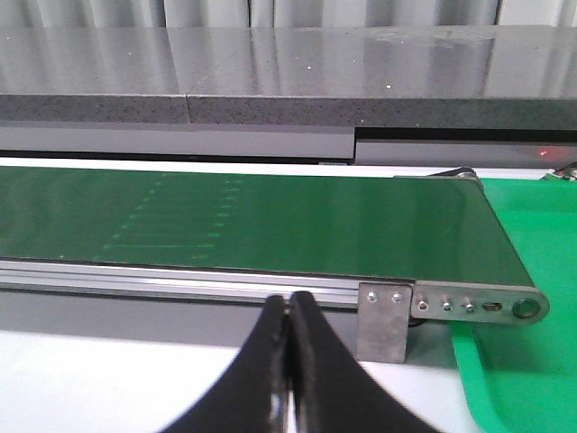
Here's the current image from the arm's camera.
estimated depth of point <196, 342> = 13.3in
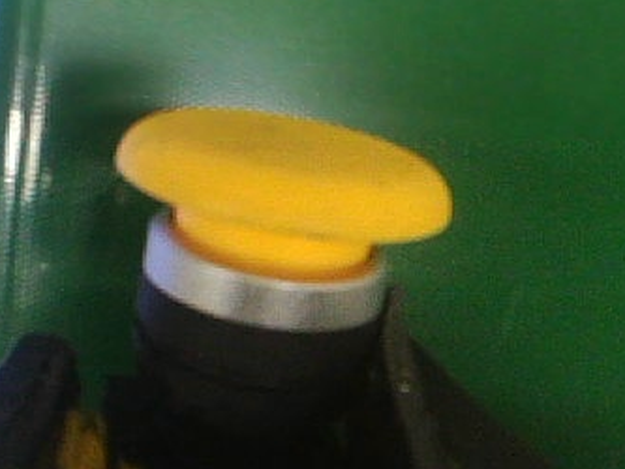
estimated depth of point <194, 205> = 4.2in
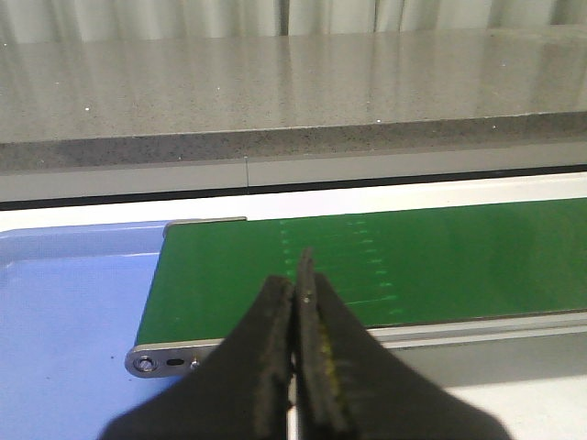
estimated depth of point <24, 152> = 22.1in
